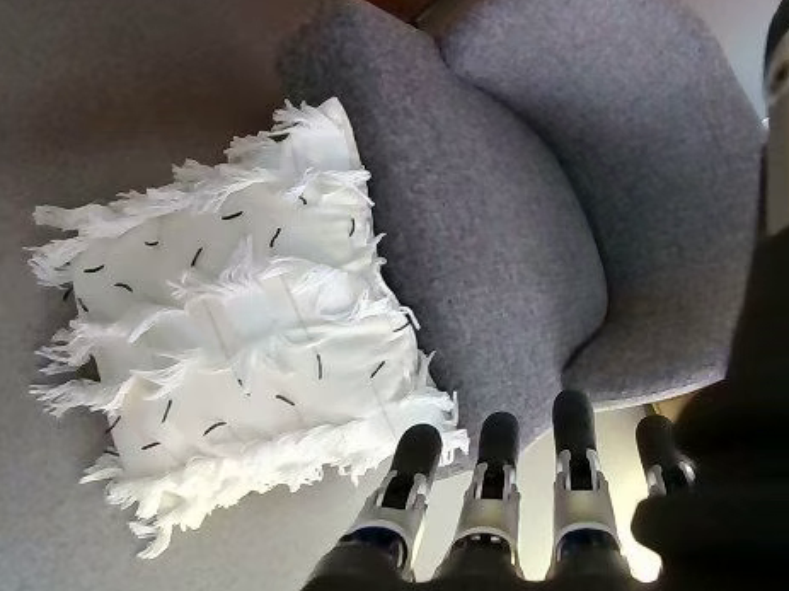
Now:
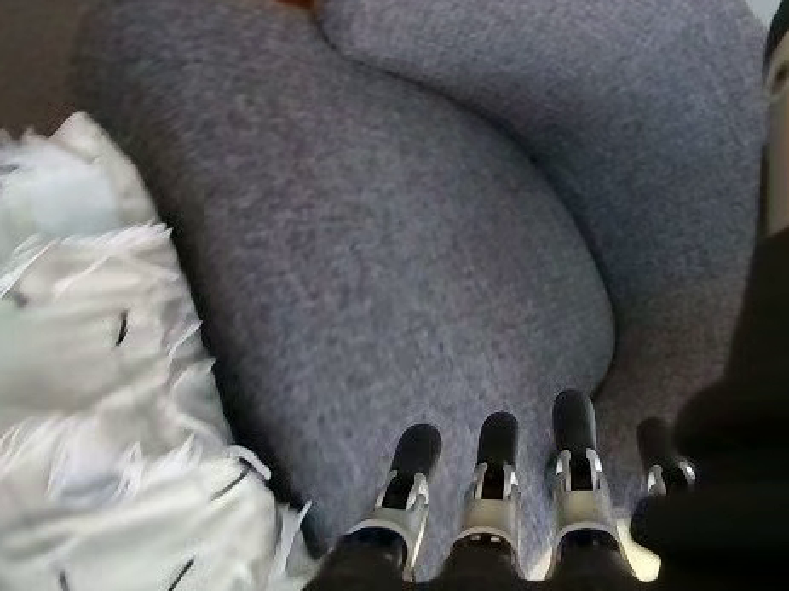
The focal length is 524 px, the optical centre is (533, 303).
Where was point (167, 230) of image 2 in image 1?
[369, 175]
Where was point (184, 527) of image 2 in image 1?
[381, 343]
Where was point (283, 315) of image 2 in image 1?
[432, 237]
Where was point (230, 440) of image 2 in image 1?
[399, 303]
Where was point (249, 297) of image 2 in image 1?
[413, 223]
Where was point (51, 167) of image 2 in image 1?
[319, 127]
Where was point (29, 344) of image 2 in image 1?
[306, 228]
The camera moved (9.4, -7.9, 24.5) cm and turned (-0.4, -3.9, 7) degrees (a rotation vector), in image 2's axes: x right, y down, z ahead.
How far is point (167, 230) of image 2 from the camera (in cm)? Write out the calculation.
Match in image 1: (369, 175)
Lens distortion: small
With the camera's turn undone = (369, 175) rotated by (0.4, 3.9, -7) degrees = (393, 192)
Parallax in x = 393 - 167 = 226 px
Pixels from centre = 393 - 533 = -140 px
Depth = (focal length * move right - pixels from centre * move ahead) / parallax = (524 * 9.4 - (-140) * 24.5) / 226 = (4925.6 - (-3430)) / 226 = 8355.6 / 226 = 37.0 cm
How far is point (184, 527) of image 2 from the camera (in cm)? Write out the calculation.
Match in image 1: (381, 343)
Lens distortion: small
With the camera's turn undone = (381, 343) rotated by (0.4, 3.9, -7) degrees = (425, 354)
Parallax in x = 425 - 184 = 241 px
Pixels from centre = 425 - 533 = -108 px
Depth = (focal length * move right - pixels from centre * move ahead) / parallax = (524 * 9.4 - (-108) * 24.5) / 241 = (4925.6 - (-2646)) / 241 = 7571.6 / 241 = 31.4 cm
